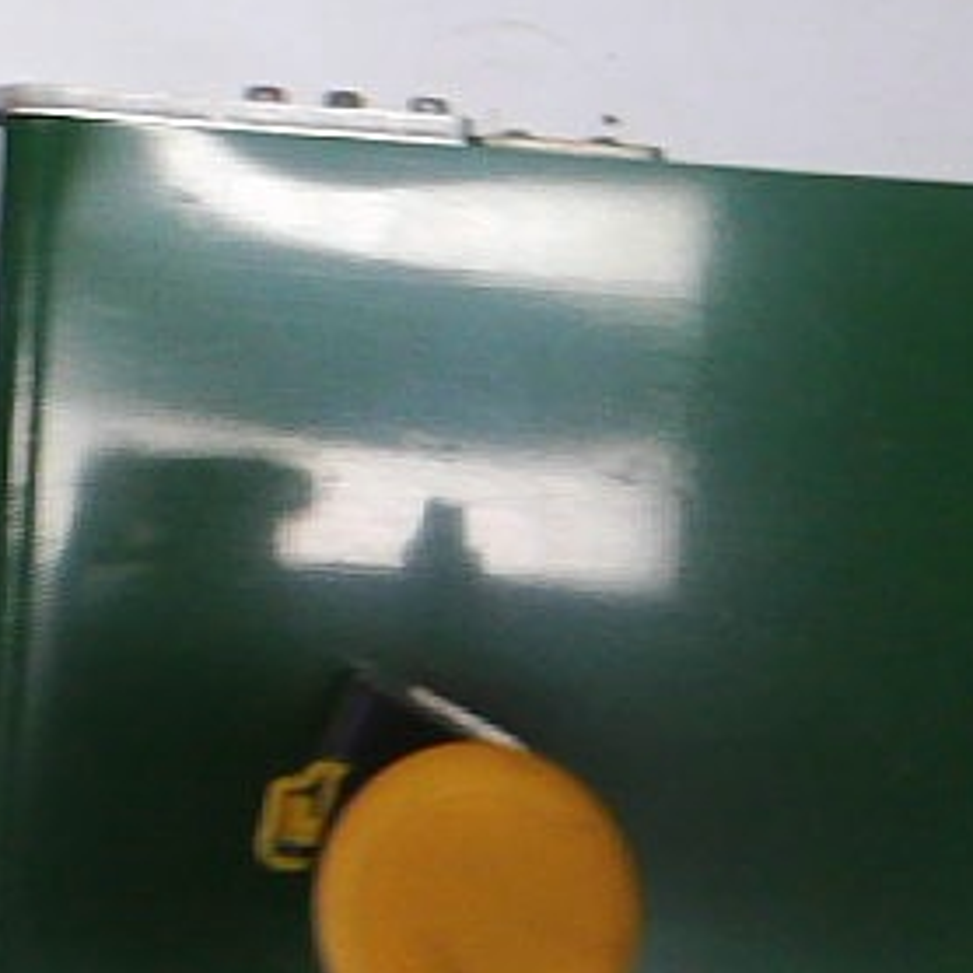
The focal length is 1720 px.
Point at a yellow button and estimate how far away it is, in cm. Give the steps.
Pixel: (474, 876)
Endpoints: (316, 910), (638, 910)
Apparent size = 638 - 316 = 322 px
Real size ≈ 3.8 cm
Distance from the camera = focal length * real size / apparent size = 1720 * 3.8 / 322 = 20.3 cm
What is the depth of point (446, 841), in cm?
20.4
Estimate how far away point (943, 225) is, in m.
0.29
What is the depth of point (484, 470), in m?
0.28
